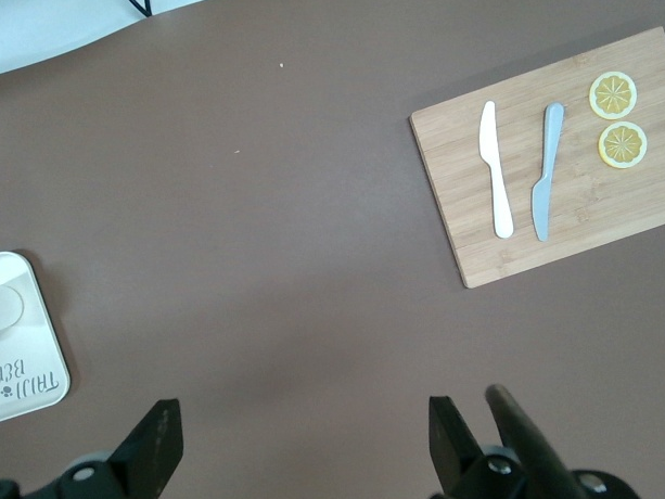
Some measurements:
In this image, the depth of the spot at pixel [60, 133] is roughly 56 centimeters.
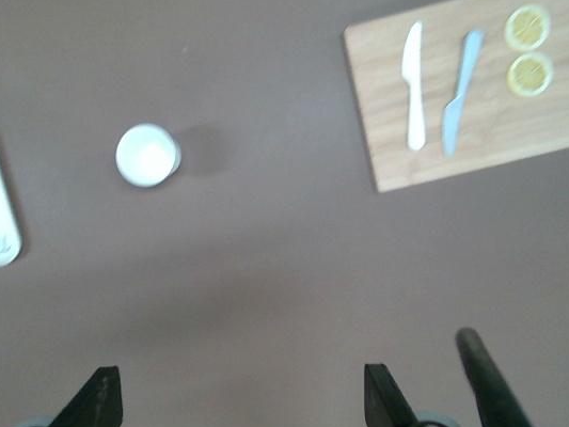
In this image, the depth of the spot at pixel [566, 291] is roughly 65 centimeters.
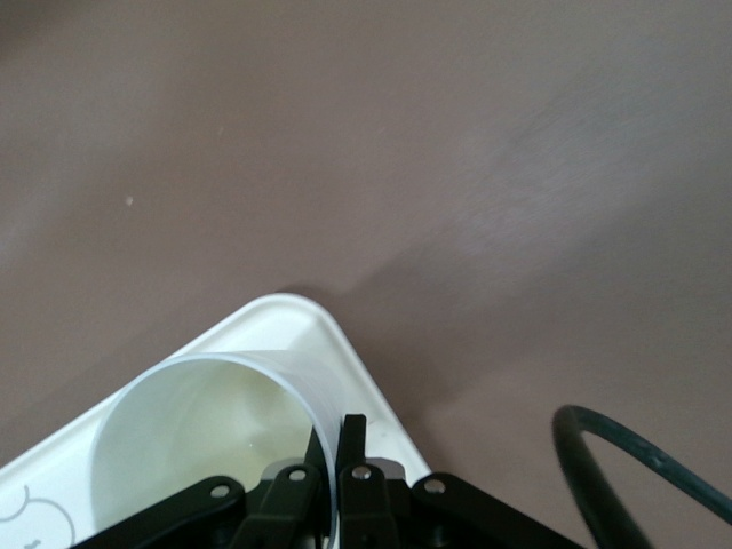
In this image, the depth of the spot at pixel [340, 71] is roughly 24 centimeters.
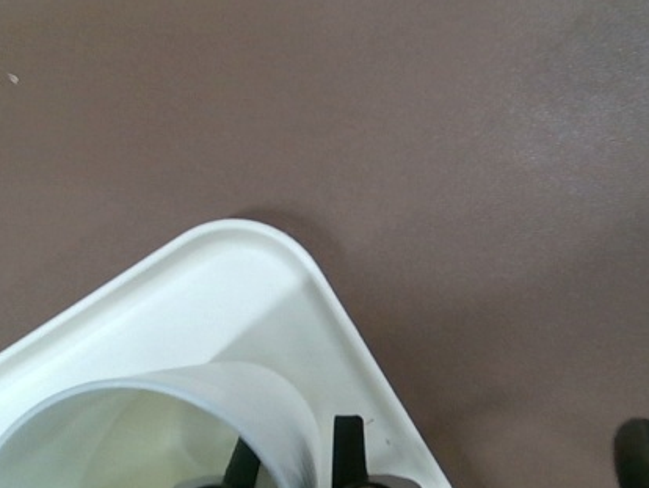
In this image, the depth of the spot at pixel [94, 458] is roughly 18 centimeters.
